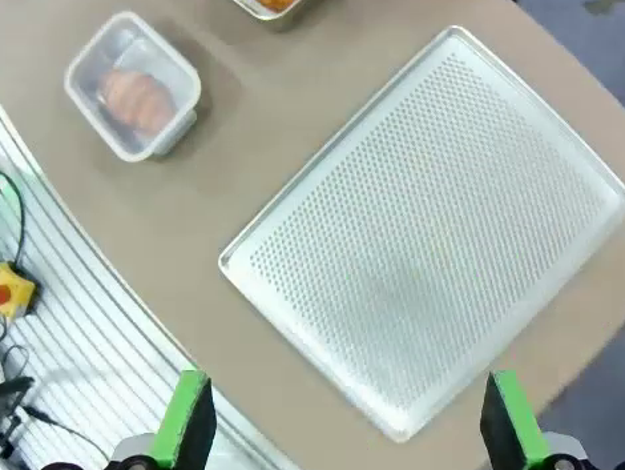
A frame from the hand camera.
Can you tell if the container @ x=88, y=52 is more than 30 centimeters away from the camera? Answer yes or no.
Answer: Yes
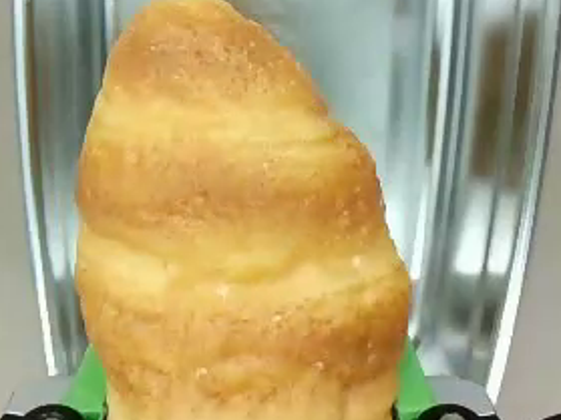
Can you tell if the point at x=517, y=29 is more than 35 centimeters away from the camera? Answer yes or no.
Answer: No
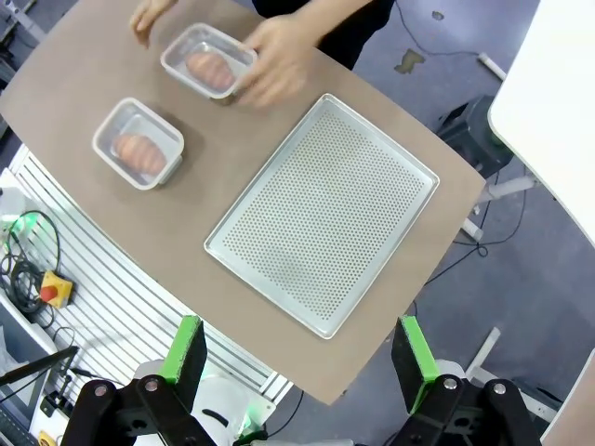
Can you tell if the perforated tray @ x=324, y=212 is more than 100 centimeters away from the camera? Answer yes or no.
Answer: No
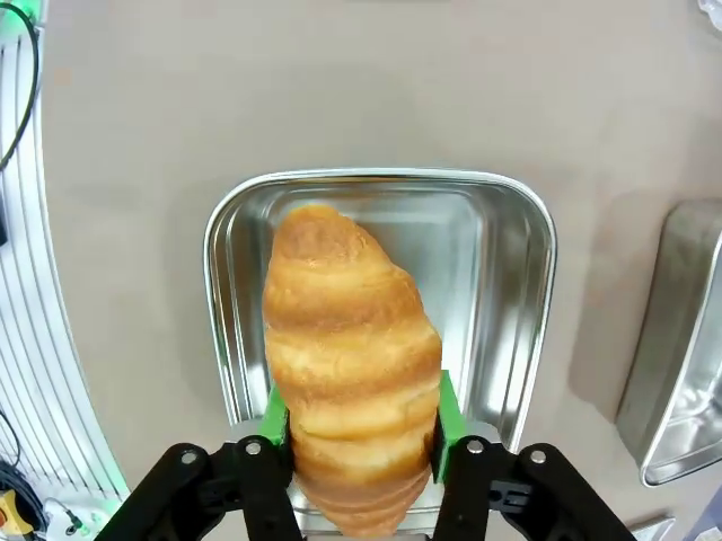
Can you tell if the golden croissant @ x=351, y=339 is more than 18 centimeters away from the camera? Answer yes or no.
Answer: No
